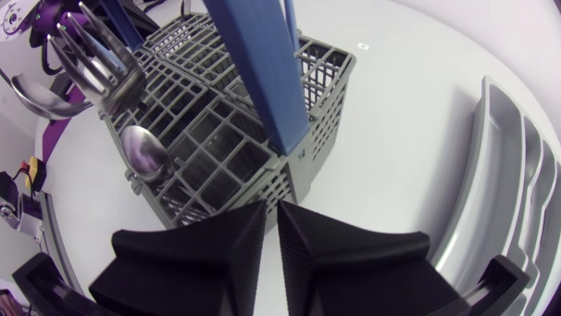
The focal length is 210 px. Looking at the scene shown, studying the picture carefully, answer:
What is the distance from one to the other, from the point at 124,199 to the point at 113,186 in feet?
0.13

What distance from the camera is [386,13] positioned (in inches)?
13.22

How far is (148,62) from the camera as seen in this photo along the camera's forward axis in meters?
0.15

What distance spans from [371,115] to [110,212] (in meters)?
0.39

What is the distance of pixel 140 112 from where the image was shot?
0.12 metres

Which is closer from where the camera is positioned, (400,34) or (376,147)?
(376,147)

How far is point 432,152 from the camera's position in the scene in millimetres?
205

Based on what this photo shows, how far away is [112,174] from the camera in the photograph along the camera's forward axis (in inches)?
10.07

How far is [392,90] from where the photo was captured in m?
0.25

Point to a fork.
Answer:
(103,56)

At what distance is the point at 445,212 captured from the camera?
174mm

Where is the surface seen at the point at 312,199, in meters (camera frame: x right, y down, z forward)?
(0.032, 0.042, 0.206)

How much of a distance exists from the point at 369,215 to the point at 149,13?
0.95 metres

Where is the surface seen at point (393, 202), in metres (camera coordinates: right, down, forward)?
(0.117, 0.047, 0.191)

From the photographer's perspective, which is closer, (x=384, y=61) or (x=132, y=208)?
(x=132, y=208)

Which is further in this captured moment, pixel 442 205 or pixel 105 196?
pixel 105 196

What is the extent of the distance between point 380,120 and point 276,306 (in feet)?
0.77

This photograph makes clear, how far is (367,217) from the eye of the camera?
19.0 centimetres
